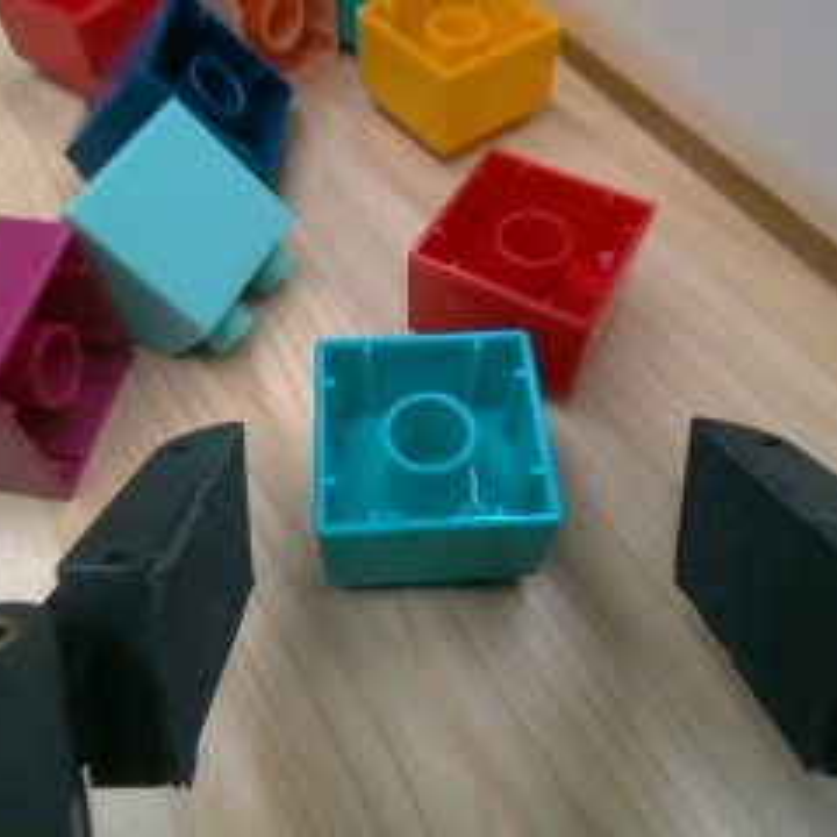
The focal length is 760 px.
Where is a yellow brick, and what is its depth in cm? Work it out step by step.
Location: (458, 64)
Edge pixels: (360, 78), (552, 78)
Size in pixels = 552 - 360 = 192 px
Physical size: about 4.3 cm
Distance from the camera = focal length * physical size / size in pixels = 760 * 4.3 / 192 = 17.0 cm
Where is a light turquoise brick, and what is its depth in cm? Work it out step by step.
Location: (186, 228)
Edge pixels: (115, 309), (253, 171)
Size in pixels = sqrt((253 - 115)^2 + (309 - 171)^2) = 195 px
Physical size: about 3.5 cm
Distance from the camera = focal length * physical size / size in pixels = 760 * 3.5 / 195 = 13.6 cm
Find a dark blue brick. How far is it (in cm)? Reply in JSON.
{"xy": [197, 85], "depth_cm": 14.7}
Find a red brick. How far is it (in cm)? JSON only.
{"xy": [535, 263], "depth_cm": 12.2}
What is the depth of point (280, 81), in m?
0.168
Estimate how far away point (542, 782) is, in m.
0.102
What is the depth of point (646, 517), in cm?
12.3
